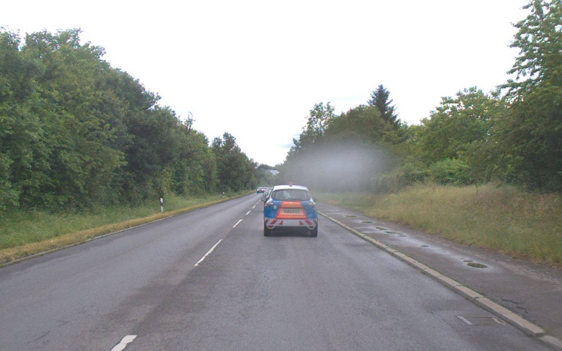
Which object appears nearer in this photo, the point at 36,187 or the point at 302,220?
the point at 302,220

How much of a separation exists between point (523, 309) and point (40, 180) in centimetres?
2460

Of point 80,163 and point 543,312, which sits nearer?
point 543,312

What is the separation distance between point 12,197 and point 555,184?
19087 mm

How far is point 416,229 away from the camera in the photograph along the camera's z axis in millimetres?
21336

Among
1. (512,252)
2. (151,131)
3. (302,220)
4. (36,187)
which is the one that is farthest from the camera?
(151,131)

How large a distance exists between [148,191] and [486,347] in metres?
43.6

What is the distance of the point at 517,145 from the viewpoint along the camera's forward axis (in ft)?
75.5

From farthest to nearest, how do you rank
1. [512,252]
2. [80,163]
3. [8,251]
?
[80,163], [8,251], [512,252]

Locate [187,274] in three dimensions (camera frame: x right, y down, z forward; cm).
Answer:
(-164, 166, 1129)

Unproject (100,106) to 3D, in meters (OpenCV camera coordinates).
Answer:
(-10.47, -3.79, 37.49)

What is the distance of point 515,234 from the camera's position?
12478 mm

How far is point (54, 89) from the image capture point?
36.8 meters

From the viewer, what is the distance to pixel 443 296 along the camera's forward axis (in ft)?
30.2

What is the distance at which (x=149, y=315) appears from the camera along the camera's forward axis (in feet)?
25.2

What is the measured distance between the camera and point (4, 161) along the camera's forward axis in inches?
881

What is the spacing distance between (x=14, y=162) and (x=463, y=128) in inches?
1504

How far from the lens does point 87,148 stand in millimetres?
31325

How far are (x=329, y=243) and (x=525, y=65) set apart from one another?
361 inches

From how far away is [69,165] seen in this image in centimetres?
2961

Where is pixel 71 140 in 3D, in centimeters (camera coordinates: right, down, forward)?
(-992, -158, 3050)

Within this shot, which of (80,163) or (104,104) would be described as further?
(104,104)

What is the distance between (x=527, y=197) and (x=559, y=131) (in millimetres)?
2848
